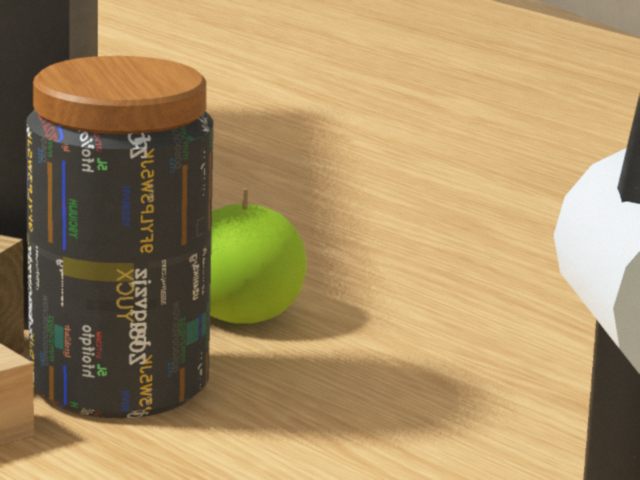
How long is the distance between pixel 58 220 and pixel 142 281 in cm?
4.4

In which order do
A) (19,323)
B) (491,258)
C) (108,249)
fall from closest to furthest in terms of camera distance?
(108,249)
(19,323)
(491,258)

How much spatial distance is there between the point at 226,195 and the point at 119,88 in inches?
13.09

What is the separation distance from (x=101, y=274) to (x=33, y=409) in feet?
0.21

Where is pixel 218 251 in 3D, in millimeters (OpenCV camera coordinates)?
(-49, 5, 1065)

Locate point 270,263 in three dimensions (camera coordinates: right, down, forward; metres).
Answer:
(-0.024, 0.011, 1.065)

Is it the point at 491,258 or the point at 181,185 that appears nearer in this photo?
the point at 181,185

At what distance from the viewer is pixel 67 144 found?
0.94m

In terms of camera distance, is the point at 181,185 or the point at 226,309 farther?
the point at 226,309

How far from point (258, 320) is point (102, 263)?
147 millimetres

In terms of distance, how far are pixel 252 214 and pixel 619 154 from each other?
0.35 meters

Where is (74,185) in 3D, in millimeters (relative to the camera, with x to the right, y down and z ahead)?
(-104, -23, 945)

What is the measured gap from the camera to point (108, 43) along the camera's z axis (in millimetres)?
1589

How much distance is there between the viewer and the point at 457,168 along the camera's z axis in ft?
4.40

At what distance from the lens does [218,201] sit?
4.162 ft

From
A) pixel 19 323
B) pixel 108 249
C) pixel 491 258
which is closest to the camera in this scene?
pixel 108 249

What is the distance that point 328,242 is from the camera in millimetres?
1210

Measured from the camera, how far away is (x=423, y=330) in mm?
1094

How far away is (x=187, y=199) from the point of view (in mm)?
959

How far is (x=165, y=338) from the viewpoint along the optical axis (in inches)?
38.29

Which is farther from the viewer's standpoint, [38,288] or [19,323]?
[19,323]

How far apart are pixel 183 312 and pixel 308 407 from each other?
0.07 m

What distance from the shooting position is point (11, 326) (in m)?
1.04
